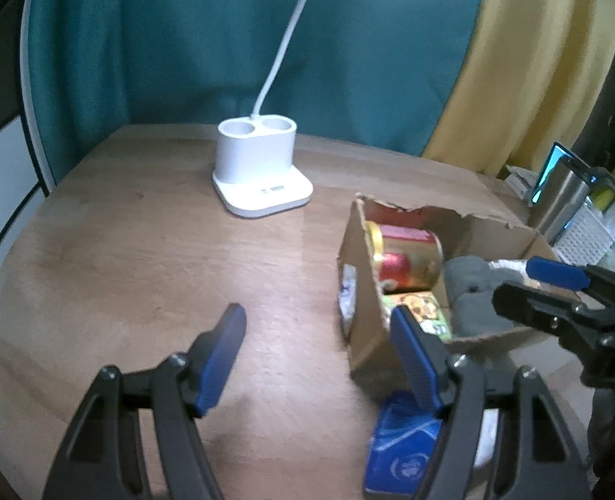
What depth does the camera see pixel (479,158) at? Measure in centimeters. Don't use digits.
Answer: Forty-five centimetres
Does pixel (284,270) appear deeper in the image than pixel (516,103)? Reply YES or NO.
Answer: NO
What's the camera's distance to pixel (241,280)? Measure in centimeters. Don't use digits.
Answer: Twenty-one centimetres
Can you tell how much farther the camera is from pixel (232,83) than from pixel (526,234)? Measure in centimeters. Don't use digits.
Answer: Twelve centimetres
